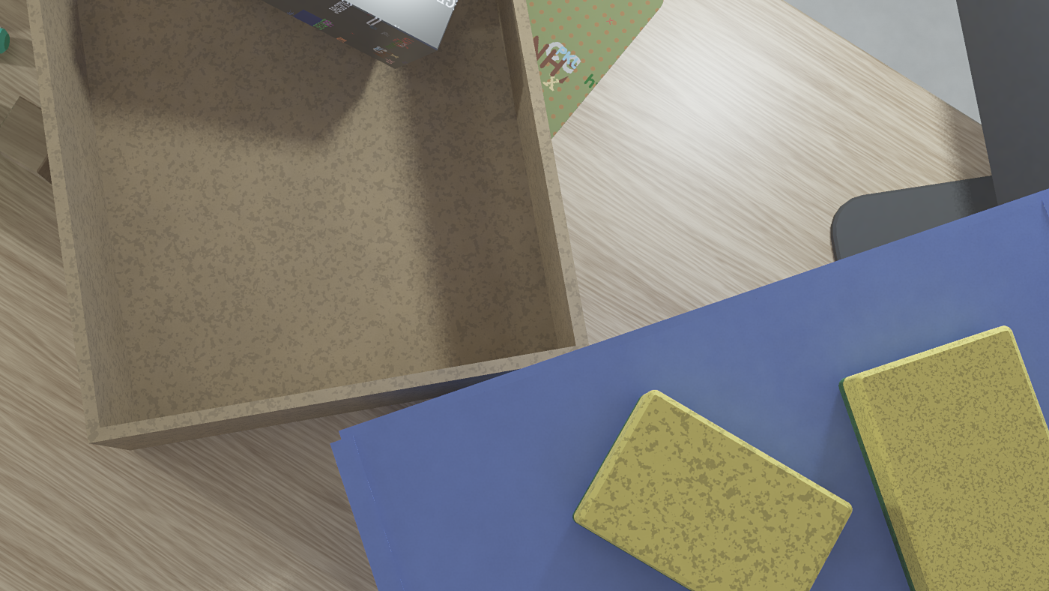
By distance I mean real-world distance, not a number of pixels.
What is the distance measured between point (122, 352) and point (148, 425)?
0.392ft

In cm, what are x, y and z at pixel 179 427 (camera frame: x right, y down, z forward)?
(-20.3, 7.7, 88.5)

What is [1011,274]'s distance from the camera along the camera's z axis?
599 mm

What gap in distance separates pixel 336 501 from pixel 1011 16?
523 mm

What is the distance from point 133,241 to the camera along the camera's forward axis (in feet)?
3.331

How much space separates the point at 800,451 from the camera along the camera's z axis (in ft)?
1.918

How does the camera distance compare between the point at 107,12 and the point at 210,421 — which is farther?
the point at 107,12

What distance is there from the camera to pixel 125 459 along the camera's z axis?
1.000 metres

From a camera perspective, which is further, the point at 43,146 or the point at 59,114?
the point at 43,146

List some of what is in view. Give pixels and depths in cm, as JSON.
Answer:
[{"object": "sponge", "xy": [709, 505], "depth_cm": 55.0}]

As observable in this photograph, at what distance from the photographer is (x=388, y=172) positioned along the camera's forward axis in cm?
103.1

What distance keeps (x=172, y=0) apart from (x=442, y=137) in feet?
0.686

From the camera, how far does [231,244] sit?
1.019 m

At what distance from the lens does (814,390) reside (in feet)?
1.929

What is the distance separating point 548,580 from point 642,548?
0.150 feet

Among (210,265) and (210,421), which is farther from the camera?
(210,265)

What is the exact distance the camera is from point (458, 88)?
3.418 ft

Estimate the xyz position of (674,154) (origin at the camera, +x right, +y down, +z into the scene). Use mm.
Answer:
(104, -98, 1048)
